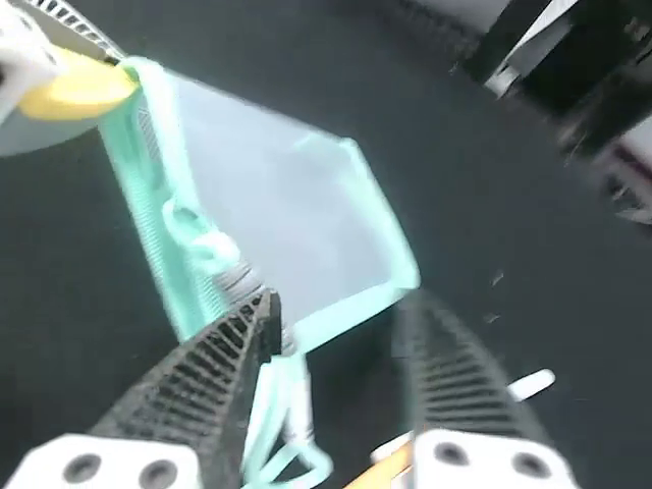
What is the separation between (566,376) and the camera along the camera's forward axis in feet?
1.054

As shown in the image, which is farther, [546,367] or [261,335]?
[546,367]

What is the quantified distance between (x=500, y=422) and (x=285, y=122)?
299 millimetres

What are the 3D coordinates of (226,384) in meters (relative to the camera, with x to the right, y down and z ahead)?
(-0.022, 0.029, 0.097)

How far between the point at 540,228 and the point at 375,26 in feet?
0.770

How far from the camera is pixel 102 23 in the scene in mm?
351

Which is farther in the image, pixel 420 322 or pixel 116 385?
pixel 116 385

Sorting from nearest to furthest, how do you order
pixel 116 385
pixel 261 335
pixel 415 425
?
pixel 415 425 → pixel 261 335 → pixel 116 385

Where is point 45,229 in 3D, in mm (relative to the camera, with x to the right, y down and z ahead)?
(-175, -9, 282)

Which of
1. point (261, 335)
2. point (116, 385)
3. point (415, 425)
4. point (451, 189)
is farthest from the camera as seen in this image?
point (451, 189)

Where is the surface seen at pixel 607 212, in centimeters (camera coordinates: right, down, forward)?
(23.9, -2.8, 40.0)

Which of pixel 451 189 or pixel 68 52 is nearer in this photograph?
pixel 68 52

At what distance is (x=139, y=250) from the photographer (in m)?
0.291

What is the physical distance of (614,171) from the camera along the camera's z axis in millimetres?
1457

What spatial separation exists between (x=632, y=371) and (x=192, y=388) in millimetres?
352

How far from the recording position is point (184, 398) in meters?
0.092

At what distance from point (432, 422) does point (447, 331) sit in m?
0.031

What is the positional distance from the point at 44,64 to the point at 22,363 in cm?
18.9

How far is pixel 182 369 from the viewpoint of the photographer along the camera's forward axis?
0.325 feet

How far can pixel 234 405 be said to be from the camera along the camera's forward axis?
96 mm

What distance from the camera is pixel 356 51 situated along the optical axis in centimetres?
40.6

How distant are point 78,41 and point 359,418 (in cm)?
23.9

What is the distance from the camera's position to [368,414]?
28.4 centimetres
